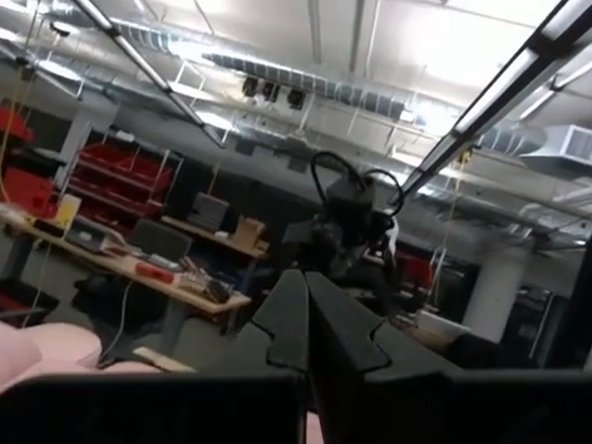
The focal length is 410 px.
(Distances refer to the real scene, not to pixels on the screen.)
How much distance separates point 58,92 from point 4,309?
11.854ft

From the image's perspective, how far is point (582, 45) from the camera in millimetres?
1790

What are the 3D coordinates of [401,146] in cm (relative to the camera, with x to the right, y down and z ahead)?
(120.2, -87.0, 475.7)

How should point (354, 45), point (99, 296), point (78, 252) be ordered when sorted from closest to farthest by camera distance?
point (78, 252), point (99, 296), point (354, 45)

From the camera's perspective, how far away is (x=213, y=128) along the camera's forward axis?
16.593 ft

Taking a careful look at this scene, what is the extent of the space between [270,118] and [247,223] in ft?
4.260

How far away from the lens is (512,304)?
4664 millimetres

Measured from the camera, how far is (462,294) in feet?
15.554

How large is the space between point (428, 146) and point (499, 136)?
0.905 m

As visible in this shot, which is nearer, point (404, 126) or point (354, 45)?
point (354, 45)

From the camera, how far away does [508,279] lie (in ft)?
15.542

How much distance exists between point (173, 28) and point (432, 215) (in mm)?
3556

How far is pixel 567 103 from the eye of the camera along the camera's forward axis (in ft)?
11.796

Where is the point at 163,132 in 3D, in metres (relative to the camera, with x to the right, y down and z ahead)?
(-1.674, -1.131, 5.017)

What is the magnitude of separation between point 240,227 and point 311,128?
1446 mm

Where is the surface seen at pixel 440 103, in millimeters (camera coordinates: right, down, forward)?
(1371, -1130, 3974)

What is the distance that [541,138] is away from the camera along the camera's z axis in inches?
152.83

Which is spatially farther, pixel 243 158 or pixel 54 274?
pixel 243 158

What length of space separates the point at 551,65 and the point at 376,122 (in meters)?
2.880

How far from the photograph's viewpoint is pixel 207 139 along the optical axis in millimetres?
5034

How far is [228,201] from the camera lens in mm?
4926

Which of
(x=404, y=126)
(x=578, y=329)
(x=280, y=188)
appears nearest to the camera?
(x=578, y=329)

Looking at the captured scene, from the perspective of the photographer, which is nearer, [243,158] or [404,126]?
[404,126]
